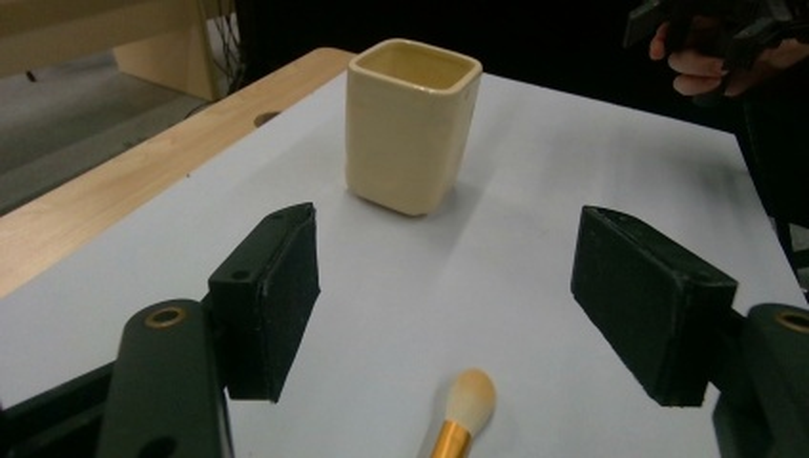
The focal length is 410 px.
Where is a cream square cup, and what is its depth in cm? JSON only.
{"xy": [414, 155], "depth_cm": 29.8}
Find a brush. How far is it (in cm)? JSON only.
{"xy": [470, 403], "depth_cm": 21.4}
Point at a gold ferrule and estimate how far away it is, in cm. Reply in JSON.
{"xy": [451, 436], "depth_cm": 20.3}
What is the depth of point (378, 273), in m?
0.294
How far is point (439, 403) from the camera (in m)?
0.229
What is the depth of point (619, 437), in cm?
22.3
